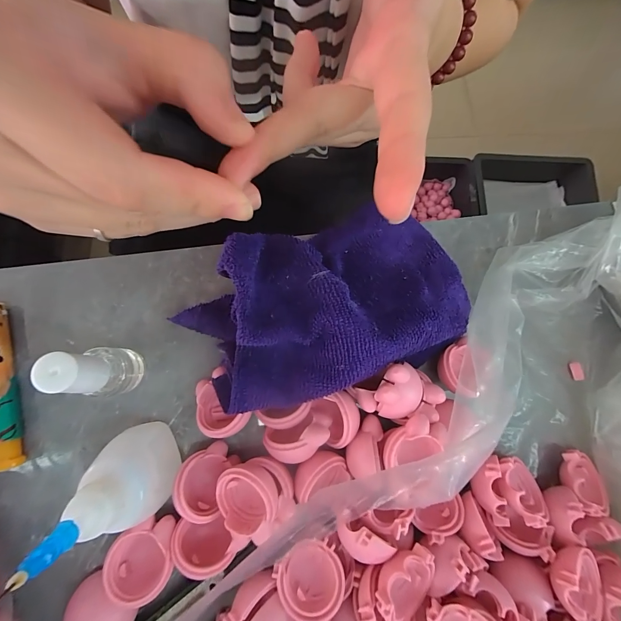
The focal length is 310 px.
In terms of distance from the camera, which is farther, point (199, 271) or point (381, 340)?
point (199, 271)

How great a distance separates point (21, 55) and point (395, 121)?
0.099 meters

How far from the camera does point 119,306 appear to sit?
0.169 m

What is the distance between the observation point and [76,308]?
167mm

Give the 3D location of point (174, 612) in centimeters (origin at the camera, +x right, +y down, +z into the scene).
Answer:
(-6.3, 14.0, 14.6)

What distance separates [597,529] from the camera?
6.36 inches

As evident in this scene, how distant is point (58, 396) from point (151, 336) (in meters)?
0.053

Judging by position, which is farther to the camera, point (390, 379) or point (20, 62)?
point (390, 379)

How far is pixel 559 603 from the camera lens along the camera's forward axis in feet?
0.488

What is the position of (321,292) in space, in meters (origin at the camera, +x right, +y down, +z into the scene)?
(0.005, -0.008, 0.143)

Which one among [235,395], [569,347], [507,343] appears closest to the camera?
[235,395]

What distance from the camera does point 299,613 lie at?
13.6cm

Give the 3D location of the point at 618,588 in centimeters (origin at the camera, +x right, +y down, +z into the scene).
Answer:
(14.5, 13.1, 14.7)

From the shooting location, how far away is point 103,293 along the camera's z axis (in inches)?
6.67

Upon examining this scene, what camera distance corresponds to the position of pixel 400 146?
9.5 centimetres

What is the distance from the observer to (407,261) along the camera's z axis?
0.176 meters

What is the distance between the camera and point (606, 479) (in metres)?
0.174

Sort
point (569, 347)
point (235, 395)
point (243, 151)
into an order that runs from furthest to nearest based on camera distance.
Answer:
point (569, 347) → point (235, 395) → point (243, 151)

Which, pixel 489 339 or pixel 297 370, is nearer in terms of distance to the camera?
pixel 297 370

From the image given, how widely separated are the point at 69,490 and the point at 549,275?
279 millimetres

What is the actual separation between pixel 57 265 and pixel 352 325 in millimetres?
161

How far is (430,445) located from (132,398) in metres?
0.153

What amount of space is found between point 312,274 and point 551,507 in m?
0.174
